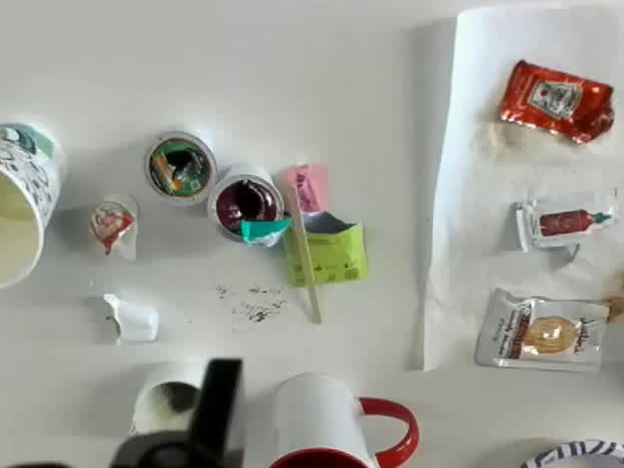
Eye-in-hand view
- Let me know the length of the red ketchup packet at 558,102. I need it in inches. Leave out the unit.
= 3.1
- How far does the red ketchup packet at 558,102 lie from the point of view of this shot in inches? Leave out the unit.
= 19.9
